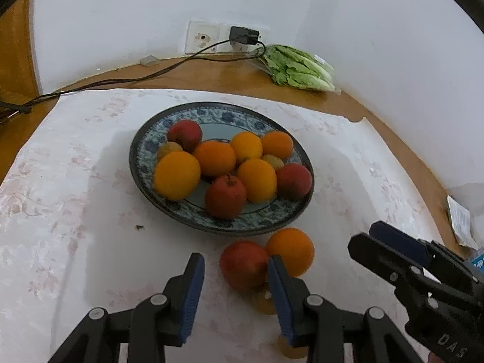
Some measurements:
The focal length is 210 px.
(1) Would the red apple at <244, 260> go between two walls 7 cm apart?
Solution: Yes.
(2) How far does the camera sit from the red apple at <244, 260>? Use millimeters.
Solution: Somewhere near 123 mm.
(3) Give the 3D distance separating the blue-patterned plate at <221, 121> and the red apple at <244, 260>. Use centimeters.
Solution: Just about 17.3 cm.
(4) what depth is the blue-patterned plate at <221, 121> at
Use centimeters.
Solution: 23.4 cm, roughly.
